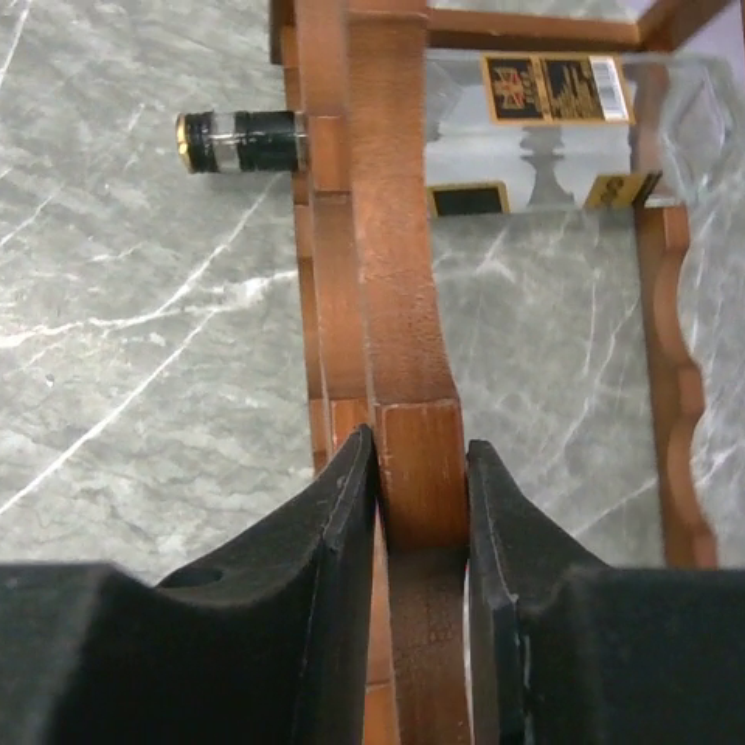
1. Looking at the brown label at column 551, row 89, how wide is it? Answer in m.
Roughly 0.034 meters.
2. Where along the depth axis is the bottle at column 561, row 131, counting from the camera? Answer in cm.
Roughly 33.0 centimeters.
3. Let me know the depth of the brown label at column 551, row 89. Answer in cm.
Roughly 32.7 centimeters.
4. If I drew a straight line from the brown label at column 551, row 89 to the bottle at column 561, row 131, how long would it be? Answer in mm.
Roughly 20 millimeters.
